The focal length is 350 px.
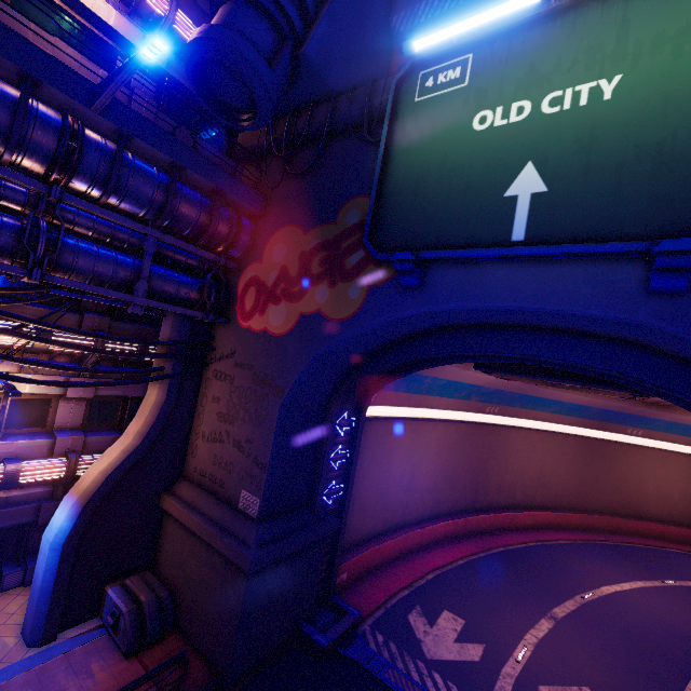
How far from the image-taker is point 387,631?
1388cm

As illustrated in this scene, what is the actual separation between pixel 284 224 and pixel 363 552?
15385 millimetres

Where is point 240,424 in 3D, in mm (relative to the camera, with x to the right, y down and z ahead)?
(-3747, 2824, 12297)

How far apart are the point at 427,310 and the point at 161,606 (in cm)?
1285

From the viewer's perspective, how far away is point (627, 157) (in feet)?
21.1

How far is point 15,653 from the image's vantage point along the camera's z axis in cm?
1009

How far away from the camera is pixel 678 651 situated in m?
15.9

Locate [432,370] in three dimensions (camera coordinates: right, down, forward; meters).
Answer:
(4.19, 1.22, 16.66)

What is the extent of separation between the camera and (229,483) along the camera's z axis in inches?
479

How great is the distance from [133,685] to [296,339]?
9786 millimetres

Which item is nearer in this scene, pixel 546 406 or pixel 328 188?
pixel 328 188

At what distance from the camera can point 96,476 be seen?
11.3 metres

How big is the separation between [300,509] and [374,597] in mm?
6661

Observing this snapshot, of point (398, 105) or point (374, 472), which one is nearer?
point (398, 105)

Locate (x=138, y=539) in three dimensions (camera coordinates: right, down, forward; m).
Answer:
(-7.58, 7.10, 12.66)

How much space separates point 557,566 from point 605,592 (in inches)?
100

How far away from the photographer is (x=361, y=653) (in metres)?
12.5

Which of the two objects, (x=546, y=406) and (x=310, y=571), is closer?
(x=310, y=571)

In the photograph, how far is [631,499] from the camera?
30734 millimetres

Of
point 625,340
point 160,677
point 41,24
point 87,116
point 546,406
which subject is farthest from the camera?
point 546,406

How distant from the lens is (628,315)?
6.58 m

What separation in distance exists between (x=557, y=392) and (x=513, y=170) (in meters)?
21.6

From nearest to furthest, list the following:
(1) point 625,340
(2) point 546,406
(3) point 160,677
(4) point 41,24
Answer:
1. (1) point 625,340
2. (3) point 160,677
3. (4) point 41,24
4. (2) point 546,406
